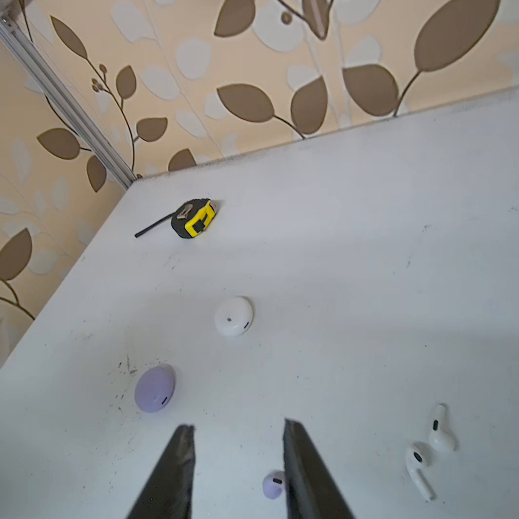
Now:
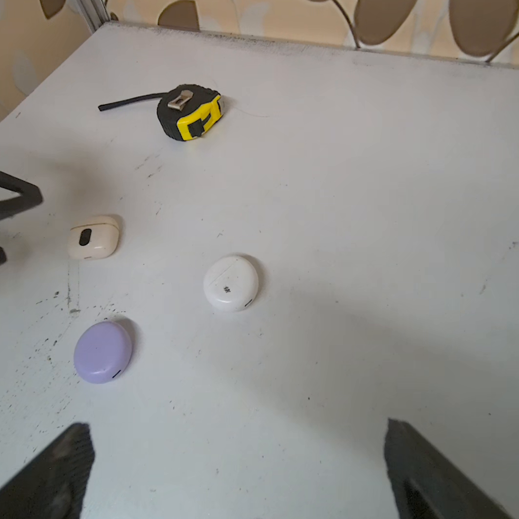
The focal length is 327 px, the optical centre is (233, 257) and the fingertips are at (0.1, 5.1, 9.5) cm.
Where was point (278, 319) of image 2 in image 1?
[268, 329]
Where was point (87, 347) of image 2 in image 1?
[143, 388]
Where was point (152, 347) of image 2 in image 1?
[187, 376]
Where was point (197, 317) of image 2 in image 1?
[214, 346]
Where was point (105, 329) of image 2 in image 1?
[154, 372]
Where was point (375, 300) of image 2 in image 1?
[332, 295]
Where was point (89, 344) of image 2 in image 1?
[144, 385]
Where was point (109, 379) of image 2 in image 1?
[161, 405]
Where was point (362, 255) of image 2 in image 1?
[320, 269]
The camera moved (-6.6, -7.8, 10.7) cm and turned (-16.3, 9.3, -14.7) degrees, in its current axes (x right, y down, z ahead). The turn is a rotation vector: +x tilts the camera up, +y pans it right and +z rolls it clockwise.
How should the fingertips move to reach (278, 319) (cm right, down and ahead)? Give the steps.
Match in image 1: (268, 329)
Lens distortion: small
Corrected for the turn = (268, 329) rotated by (16.3, -9.3, 14.7) degrees = (208, 235)
Shift in y = 235 - 319 = -84 px
Pixels from centre = 235 - 257 = -22 px
Depth = (focal length * move down - pixels from centre * move ahead) / shift = (327 * (-7.8) - (-22) * 10.7) / (-84) = (-2550.6 - (-235.4)) / (-84) = -2315.2 / (-84) = 27.6 cm
Right of the camera: about 3.8 cm
Down from the camera: about 4.9 cm
Offset = (right, down, depth) - fingertips = (3.8, 4.9, 27.6) - (0.1, 5.1, 9.5) = (3.7, -0.2, 18.1) cm
Is that point where the fingertips would close? no
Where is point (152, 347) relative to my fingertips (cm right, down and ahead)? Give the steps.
Match in image 1: (187, 376)
Lens distortion: small
Corrected for the turn = (187, 376) rotated by (16.3, -9.3, 14.7) degrees = (118, 260)
Shift in y = 260 - 347 = -87 px
Pixels from centre = 260 - 257 = 3 px
Depth = (focal length * move down - pixels from centre * move ahead) / shift = (327 * (-7.8) - 3 * 10.7) / (-87) = (-2550.6 - 32.1) / (-87) = -2582.7 / (-87) = 29.7 cm
Right of the camera: about -7.3 cm
Down from the camera: about 7.6 cm
Offset = (right, down, depth) - fingertips = (-7.3, 7.6, 29.7) - (0.1, 5.1, 9.5) = (-7.4, 2.5, 20.2) cm
Is that point where the fingertips would close? no
